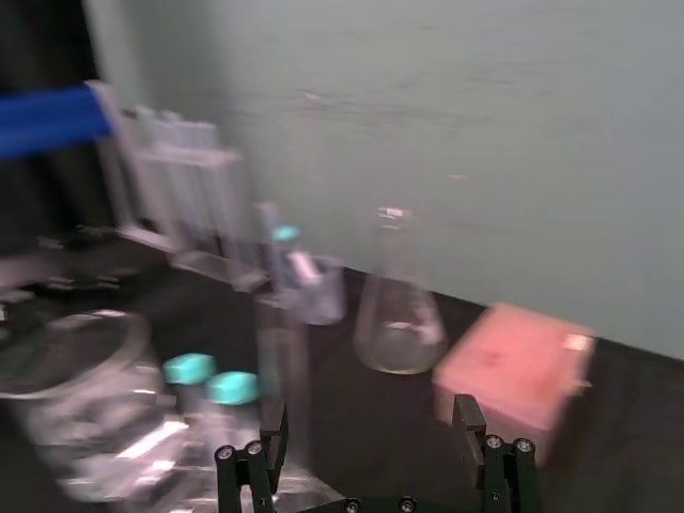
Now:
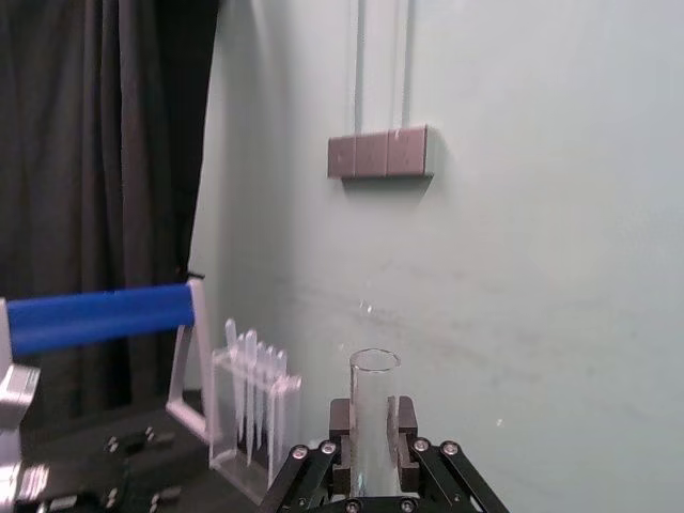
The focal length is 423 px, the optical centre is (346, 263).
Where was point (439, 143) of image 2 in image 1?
out of view
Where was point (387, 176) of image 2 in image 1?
out of view
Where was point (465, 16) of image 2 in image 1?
out of view
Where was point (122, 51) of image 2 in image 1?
out of view
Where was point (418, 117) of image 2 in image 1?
out of view
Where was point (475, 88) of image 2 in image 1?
out of view
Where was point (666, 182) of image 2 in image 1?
out of view
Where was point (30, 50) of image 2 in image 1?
out of view
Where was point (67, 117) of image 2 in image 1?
out of view
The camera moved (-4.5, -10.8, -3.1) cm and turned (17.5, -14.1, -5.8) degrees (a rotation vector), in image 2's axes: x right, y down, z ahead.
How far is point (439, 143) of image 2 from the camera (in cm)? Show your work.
Match in image 1: out of view, so can't triangulate
Depth by eye ≈ 71.6 cm
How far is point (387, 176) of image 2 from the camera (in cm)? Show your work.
Match in image 1: out of view, so can't triangulate
Depth by eye ≈ 80.3 cm
